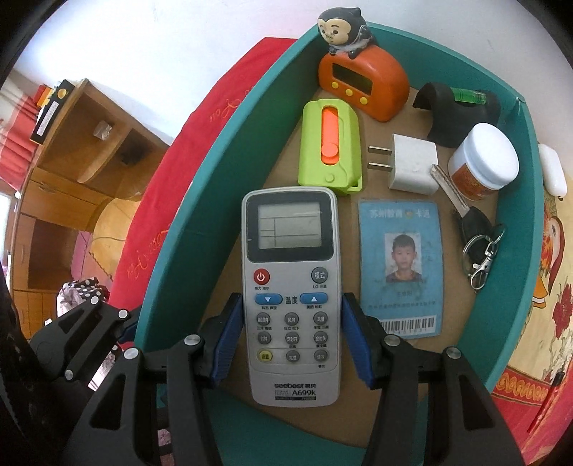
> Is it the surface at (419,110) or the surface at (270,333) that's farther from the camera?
surface at (419,110)
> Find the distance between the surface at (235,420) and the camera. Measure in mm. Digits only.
111
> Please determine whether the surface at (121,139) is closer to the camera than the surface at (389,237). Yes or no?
no
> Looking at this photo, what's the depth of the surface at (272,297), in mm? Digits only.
107
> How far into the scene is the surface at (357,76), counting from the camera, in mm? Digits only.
114
